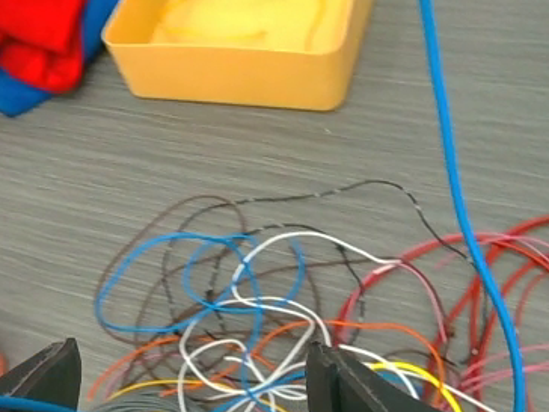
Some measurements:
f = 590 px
Estimate how far from the lens the yellow tray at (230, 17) is. Answer in a sentence. -> The camera depth at the yellow tray is 50.4 cm.
Please say if the yellow tray is on the left or right of the tool. Answer in a sentence. -> To bring the tool in line with the yellow tray, nudge it right.
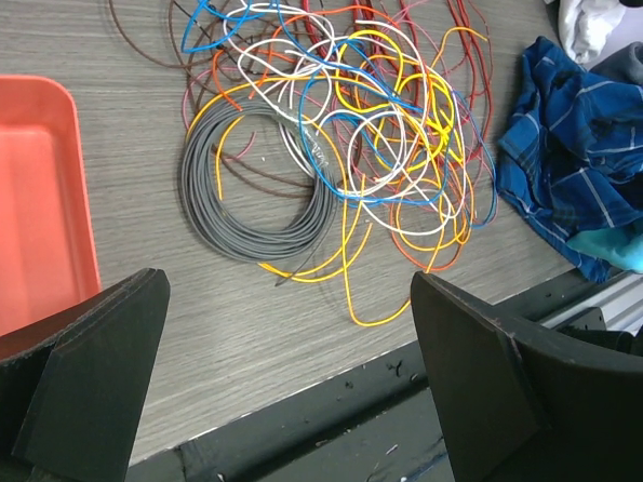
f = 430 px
Estimate how far from the lens the shallow orange-red tray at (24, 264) is. Answer in a sentence. -> The camera depth at the shallow orange-red tray is 22.6 cm.
Please say if the shallow orange-red tray is on the left or right of the tool. Answer in a sentence. -> To bring the tool in line with the shallow orange-red tray, nudge it left.
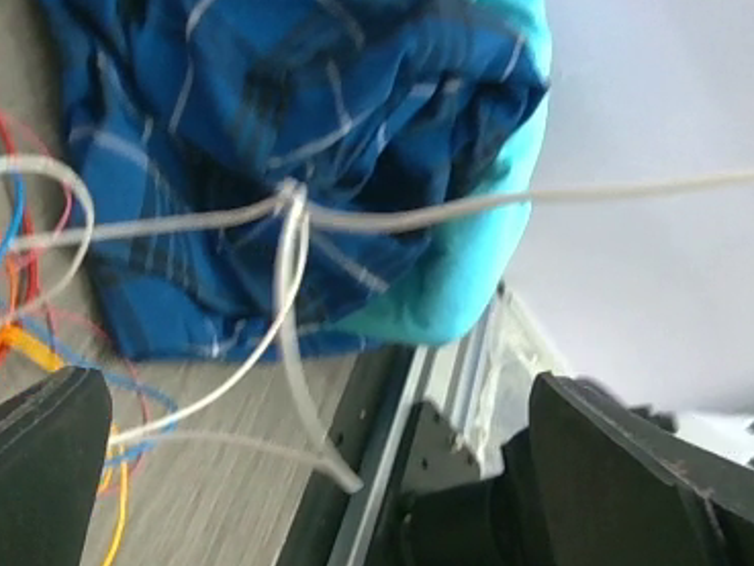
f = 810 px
Estimate how far from the lens the blue cloth at (225, 74) is. Answer in a sentence. -> The camera depth at the blue cloth at (225, 74) is 36.5 cm.
Please say if the blue cloth at (225, 74) is on the left or right of the tool. Answer in a sentence. -> To bring the tool in line with the blue cloth at (225, 74), nudge it left.
